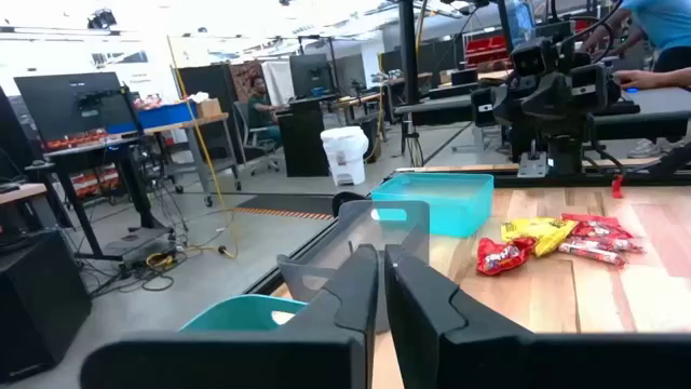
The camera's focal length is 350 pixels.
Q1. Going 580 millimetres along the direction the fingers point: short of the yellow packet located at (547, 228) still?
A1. No.

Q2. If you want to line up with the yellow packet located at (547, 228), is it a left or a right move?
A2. Right.

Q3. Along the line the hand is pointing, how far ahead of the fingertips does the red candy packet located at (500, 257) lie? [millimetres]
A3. 285 millimetres.

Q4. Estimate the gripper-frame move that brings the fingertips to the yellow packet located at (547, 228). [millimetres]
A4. 259 millimetres to the right, 145 millimetres down, 333 millimetres forward.

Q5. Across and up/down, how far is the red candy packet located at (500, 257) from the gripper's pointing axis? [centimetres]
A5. 17.7 centimetres to the right, 16.2 centimetres down.

